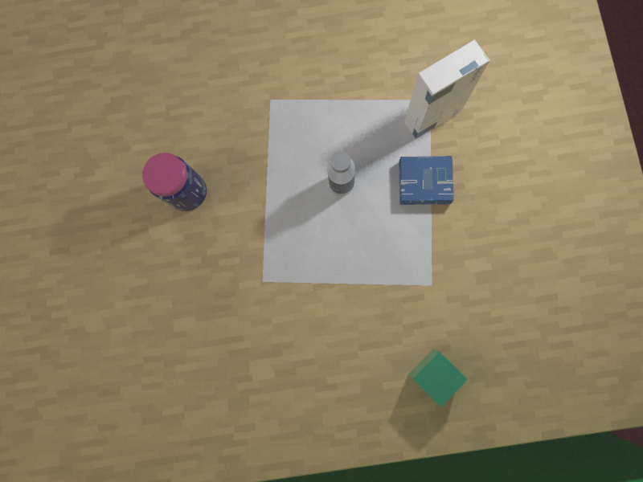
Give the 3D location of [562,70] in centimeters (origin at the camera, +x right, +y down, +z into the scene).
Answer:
(42.1, -29.9, 85.8)

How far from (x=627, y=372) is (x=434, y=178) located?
0.432 meters

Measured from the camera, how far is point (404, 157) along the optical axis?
819 mm

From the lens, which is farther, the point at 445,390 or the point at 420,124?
the point at 420,124

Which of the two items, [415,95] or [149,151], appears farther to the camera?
[149,151]

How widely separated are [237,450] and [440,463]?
0.505 m

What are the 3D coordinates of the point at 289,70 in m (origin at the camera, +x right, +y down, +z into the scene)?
(-0.057, -0.308, 0.885)

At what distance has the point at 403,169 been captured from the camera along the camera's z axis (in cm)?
81.6

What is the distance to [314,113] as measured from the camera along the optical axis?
87.0 centimetres

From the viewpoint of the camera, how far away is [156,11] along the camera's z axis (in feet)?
3.010

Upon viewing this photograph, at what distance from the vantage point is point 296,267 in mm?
831

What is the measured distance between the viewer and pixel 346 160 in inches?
28.44

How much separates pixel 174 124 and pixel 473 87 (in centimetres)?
51.3

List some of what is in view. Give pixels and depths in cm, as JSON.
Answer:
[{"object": "bottle", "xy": [341, 173], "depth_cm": 73.9}, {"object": "cube", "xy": [437, 377], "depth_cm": 73.7}, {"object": "jar", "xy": [174, 181], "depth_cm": 74.3}, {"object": "box", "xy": [444, 88], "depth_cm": 68.6}]

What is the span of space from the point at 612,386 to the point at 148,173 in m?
0.797

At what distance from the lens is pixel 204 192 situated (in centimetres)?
84.2

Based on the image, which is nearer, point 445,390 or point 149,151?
point 445,390

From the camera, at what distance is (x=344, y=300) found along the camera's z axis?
0.818 m
